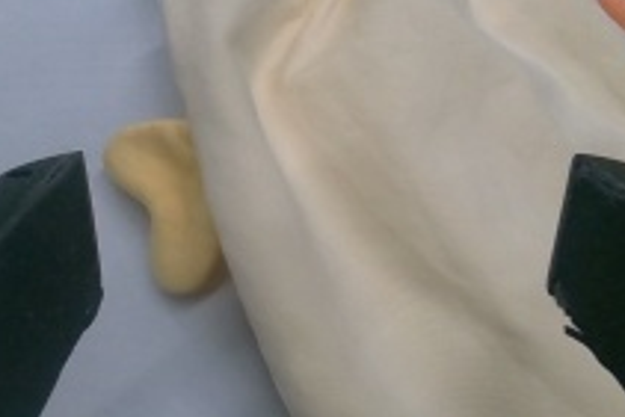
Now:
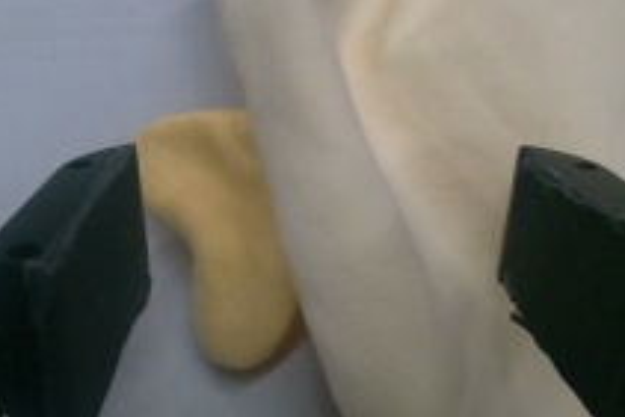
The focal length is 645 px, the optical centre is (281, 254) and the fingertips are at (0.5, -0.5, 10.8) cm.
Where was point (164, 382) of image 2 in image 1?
[129, 305]
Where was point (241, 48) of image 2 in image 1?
[182, 78]
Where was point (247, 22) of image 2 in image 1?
[186, 61]
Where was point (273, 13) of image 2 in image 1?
[202, 54]
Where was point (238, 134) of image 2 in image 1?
[182, 134]
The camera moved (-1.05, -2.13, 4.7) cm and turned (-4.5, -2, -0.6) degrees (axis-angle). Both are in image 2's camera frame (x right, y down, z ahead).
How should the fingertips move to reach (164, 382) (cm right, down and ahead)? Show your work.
Same point in image 1: (129, 305)
Lens distortion: small
Corrected for the turn = (129, 305) rotated by (4.5, 2, 0.6) degrees = (153, 253)
Disparity in y = 253 - 382 = -129 px
Pixels from centre = 253 - 254 = -1 px
Depth = (focal length × move down - pixels from centre × move ahead) / disparity = (645 × (-2.13) - (-1) × 4.7) / (-129) = (-1373.85 - (-4.7)) / (-129) = -1369.15 / (-129) = 10.6 cm
Right of the camera = (x - centre x) × depth / focal length = (164 - 281) × 10.6 / 645 = -1.9 cm
Down from the camera = (y - centre y) × depth / focal length = (382 - 254) × 10.6 / 645 = 2.1 cm
From the fingertips = (right, down, depth) - fingertips = (-1.9, 2.1, 10.6) - (0.5, -0.5, 10.8) = (-2.4, 2.6, -0.2) cm
Would closing now pinch that exact spot? no
